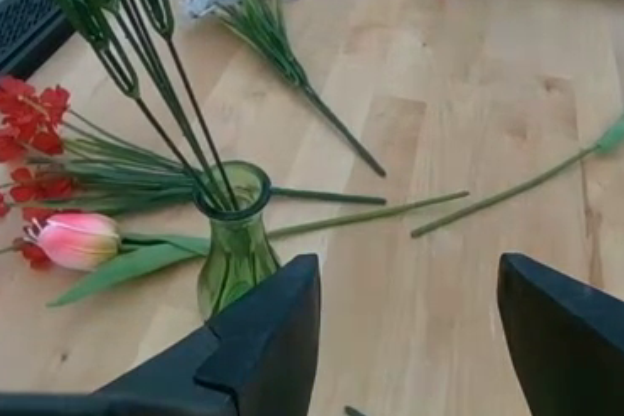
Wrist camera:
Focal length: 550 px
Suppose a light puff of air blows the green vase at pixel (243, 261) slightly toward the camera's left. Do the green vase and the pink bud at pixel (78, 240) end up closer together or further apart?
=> closer together
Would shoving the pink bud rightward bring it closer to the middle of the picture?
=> yes
